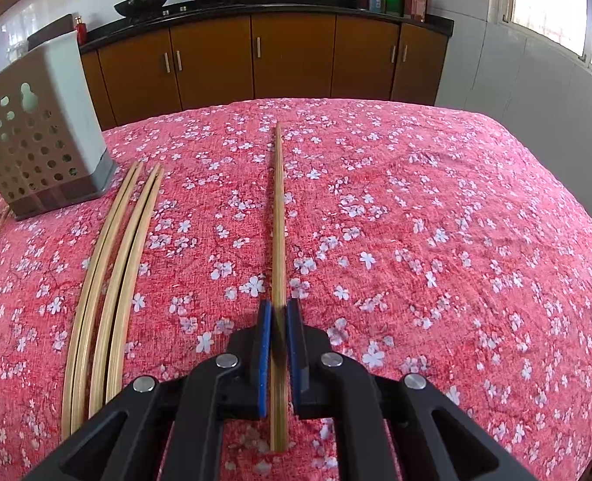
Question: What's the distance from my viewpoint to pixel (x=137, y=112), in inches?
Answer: 43.0 inches

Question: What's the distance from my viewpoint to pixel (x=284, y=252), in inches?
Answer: 6.0 inches

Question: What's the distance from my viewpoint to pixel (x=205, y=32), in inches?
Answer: 35.6 inches

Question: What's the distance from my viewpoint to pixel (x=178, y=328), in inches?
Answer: 4.7 inches

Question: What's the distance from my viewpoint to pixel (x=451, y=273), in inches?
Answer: 5.8 inches

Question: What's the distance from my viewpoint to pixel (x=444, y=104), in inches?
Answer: 53.7 inches

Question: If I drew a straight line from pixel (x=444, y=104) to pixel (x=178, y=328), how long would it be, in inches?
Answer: 72.6 inches

